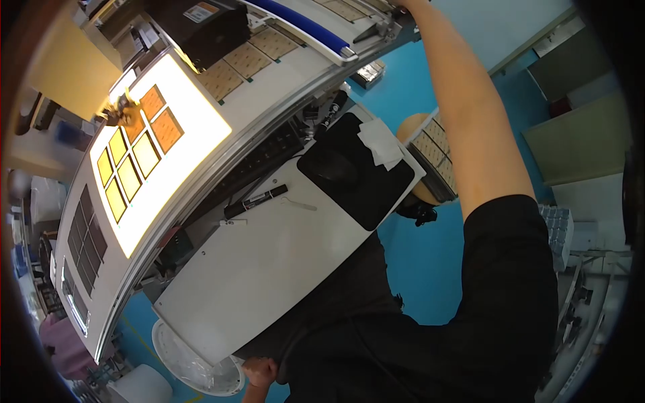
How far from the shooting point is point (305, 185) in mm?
418

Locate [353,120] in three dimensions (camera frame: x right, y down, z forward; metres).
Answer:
(0.059, -0.180, 0.448)

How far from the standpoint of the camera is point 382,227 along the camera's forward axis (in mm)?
963

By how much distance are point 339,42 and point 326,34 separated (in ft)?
0.101

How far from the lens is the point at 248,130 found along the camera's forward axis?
0.876 ft

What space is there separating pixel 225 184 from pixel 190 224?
0.421ft

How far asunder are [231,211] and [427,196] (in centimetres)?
49.1

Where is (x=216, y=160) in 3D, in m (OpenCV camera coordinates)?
(-0.156, -0.054, 0.258)

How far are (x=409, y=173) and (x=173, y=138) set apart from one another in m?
0.478

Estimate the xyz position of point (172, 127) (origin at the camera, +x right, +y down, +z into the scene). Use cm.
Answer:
(-24.7, -11.4, 24.6)

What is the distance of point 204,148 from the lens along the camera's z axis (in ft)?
0.826

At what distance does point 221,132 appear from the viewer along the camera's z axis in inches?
10.09

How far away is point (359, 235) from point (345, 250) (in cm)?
4.3

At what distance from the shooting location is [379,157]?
1.438ft

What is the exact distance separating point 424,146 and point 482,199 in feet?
1.140

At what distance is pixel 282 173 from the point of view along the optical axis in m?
0.417

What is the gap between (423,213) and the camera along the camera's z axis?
79.8 centimetres

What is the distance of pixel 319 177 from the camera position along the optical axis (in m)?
0.421
